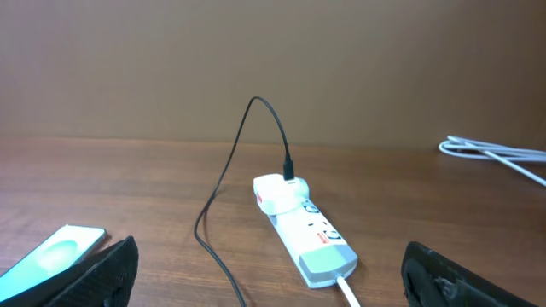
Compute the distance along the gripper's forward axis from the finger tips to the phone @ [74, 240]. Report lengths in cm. Around 19.8 cm forward.
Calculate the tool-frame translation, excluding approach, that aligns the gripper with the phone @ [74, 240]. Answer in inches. Go 9.9 in to the left and 6.9 in down.
